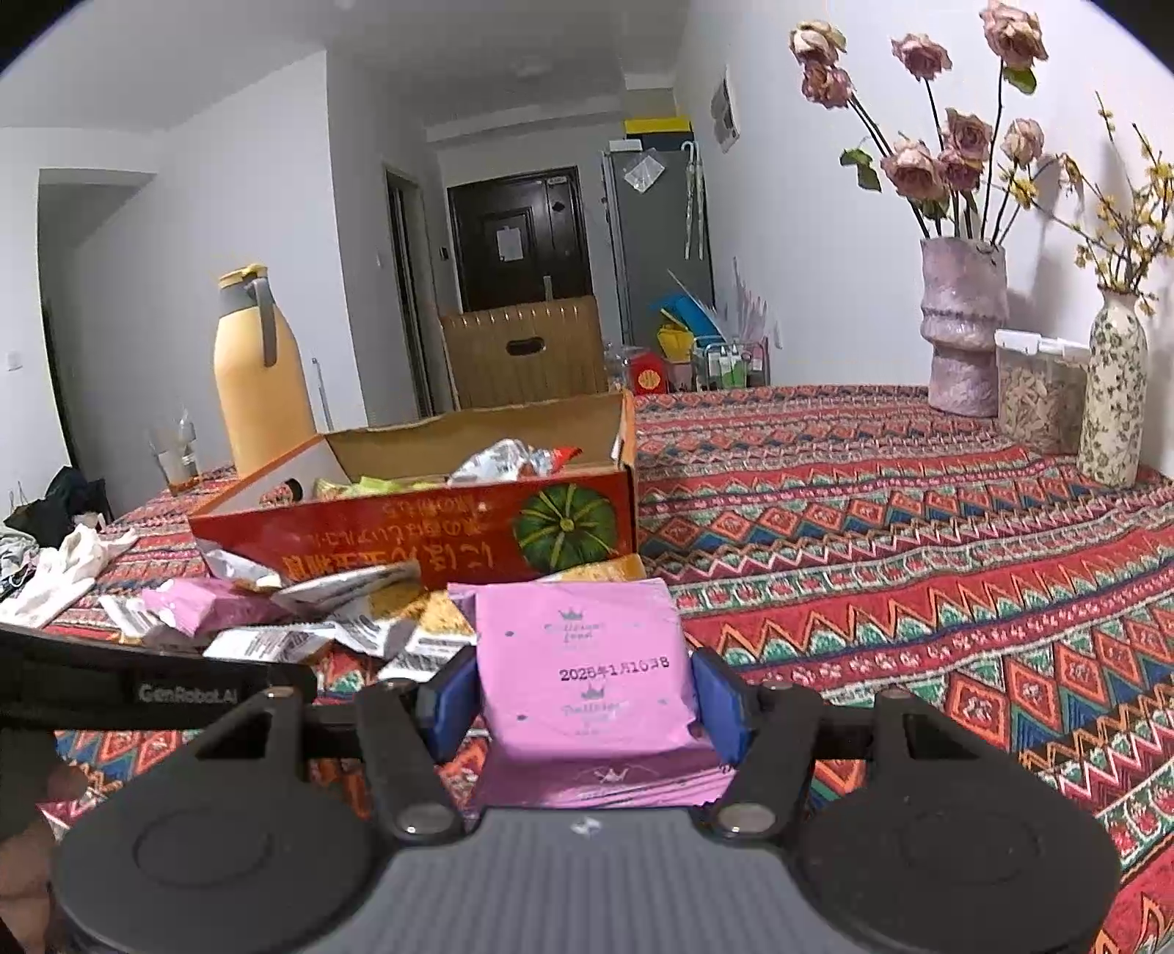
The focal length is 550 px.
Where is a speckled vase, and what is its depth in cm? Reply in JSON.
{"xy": [963, 306], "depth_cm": 52.4}
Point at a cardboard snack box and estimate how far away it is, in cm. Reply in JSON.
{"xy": [532, 528], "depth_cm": 30.7}
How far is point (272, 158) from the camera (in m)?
2.146
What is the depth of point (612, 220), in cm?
277.5
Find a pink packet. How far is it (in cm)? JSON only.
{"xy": [197, 607], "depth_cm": 25.3}
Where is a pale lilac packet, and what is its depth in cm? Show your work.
Position in the image: (585, 667)
Edge pixels: (479, 674), (688, 666)
Size in pixels = √((688 − 479)² + (674 − 666)²) = 209 px
True size ≈ 5.1 cm
Depth = focal length × true size / size in pixels = 550 × 5.1 / 209 = 13.4 cm
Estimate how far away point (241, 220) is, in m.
2.282
